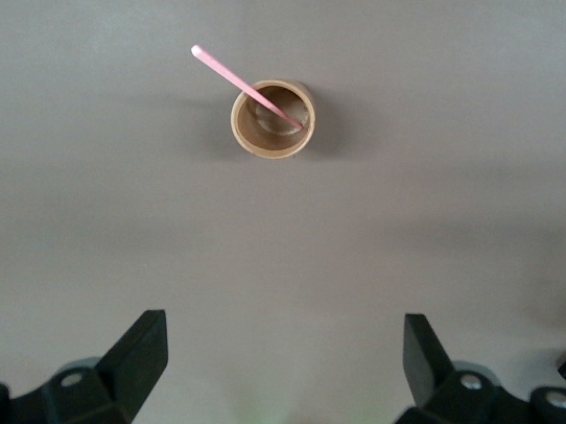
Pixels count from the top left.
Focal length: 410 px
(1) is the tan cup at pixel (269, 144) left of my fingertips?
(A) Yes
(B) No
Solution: A
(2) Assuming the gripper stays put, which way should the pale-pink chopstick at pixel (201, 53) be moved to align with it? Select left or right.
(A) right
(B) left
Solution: A
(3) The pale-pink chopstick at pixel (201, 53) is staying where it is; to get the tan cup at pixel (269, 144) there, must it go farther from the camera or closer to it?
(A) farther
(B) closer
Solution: B
